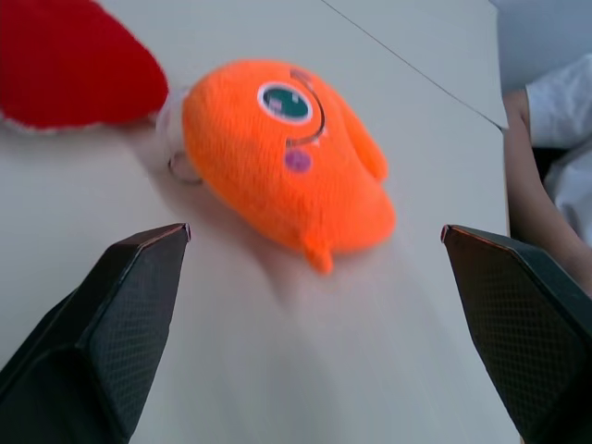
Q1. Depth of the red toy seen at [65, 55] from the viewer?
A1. ~141 millimeters

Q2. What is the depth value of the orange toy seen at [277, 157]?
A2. ~137 millimeters

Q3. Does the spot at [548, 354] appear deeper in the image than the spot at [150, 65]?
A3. Nope

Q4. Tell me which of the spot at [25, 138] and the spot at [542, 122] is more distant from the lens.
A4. The spot at [542, 122]

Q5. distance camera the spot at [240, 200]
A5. ~142 millimeters

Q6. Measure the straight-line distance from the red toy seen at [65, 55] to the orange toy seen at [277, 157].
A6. ~92 millimeters

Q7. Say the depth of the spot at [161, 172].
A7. ~168 millimeters

